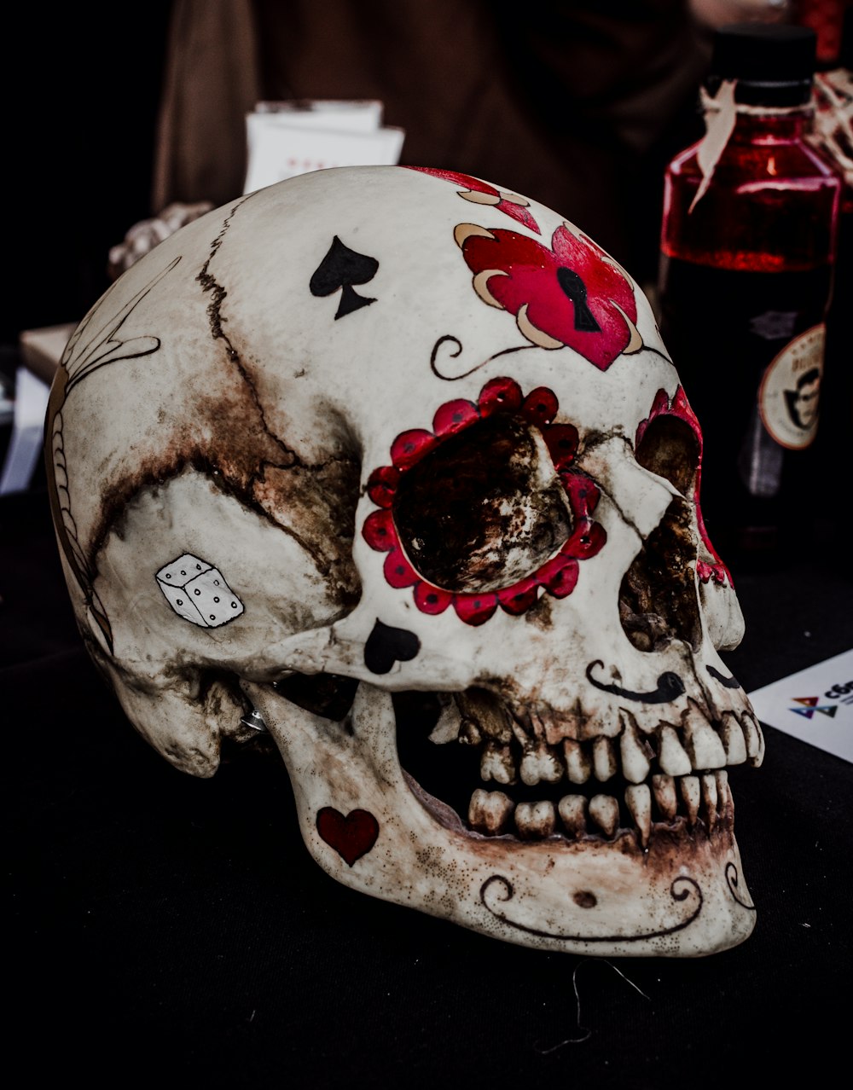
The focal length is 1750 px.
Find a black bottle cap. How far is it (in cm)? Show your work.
Location: (766, 62)
Endpoints: (712, 54), (814, 70)
Apparent size = sqrt((814 - 712)^2 + (70 - 54)^2) = 103 px
Physical size: about 3.4 cm
Depth = focal length * physical size / apparent size = 1750 * 3.4 / 103 = 57.8 cm
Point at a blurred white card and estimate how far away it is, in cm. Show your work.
Location: (316, 138)
Endpoints: (246, 146), (403, 130)
Apparent size = sqrt((403 - 246)^2 + (146 - 130)^2) = 158 px
Physical size: about 6.7 cm
Depth = focal length * physical size / apparent size = 1750 * 6.7 / 158 = 74.2 cm
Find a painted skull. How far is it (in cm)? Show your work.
Location: (417, 553)
Endpoints: (188, 227), (695, 952)
Apparent size = sqrt((695 - 188)^2 + (952 - 227)^2) = 885 px
Physical size: about 22.3 cm
Depth = focal length * physical size / apparent size = 1750 * 22.3 / 885 = 44.1 cm
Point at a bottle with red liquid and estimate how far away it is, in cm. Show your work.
Location: (754, 285)
Endpoints: (740, 564), (754, 23)
Apparent size = sqrt((754 - 740)^2 + (564 - 23)^2) = 541 px
Physical size: about 18.8 cm
Depth = focal length * physical size / apparent size = 1750 * 18.8 / 541 = 60.8 cm
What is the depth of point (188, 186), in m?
0.831
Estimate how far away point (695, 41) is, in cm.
72.8
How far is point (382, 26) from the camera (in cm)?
78.6
